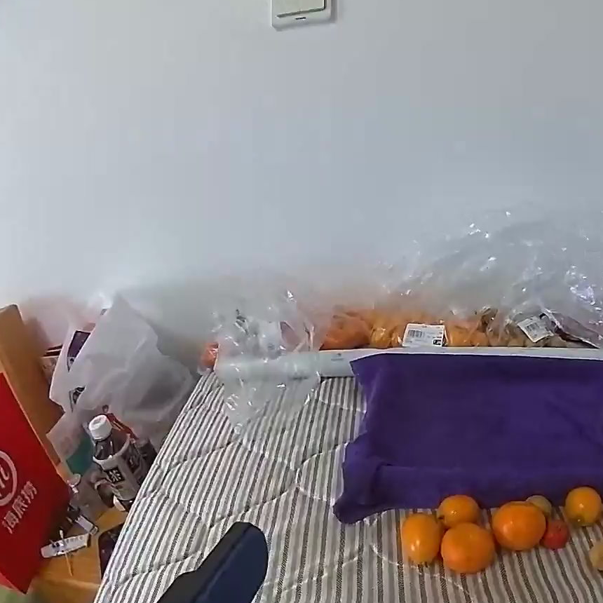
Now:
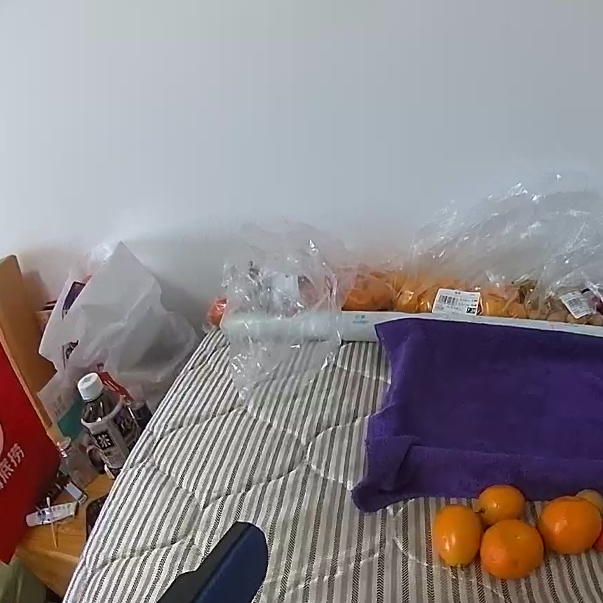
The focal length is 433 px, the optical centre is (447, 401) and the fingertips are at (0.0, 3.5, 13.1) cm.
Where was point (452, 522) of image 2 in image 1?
[416, 528]
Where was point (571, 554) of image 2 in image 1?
[522, 551]
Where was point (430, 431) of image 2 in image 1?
[400, 453]
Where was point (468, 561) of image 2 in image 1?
[430, 559]
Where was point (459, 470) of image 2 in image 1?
[425, 485]
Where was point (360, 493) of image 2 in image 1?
[340, 508]
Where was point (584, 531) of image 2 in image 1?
[528, 530]
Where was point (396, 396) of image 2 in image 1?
[369, 424]
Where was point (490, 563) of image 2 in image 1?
[449, 560]
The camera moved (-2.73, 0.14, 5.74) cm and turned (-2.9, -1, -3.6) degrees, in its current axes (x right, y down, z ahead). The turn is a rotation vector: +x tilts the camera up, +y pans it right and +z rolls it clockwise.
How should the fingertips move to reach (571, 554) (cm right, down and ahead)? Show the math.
Same point in image 1: (522, 551)
Lens distortion: too large to triangulate
Depth by eye ≈ 26.9 cm
Right of the camera ≈ 8.3 cm
Down from the camera ≈ 10.3 cm
From the fingertips = (right, down, depth) - fingertips = (8.3, 10.3, 26.9) - (0.0, 3.5, 13.1) = (8.3, 6.8, 13.8) cm
Between the fingers? no
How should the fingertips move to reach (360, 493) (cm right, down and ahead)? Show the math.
Same point in image 1: (340, 508)
Lens distortion: too large to triangulate
Depth by eye ≈ 29.3 cm
Right of the camera ≈ -6.1 cm
Down from the camera ≈ 6.4 cm
From the fingertips = (right, down, depth) - fingertips = (-6.1, 6.4, 29.3) - (0.0, 3.5, 13.1) = (-6.1, 2.9, 16.2) cm
Between the fingers? no
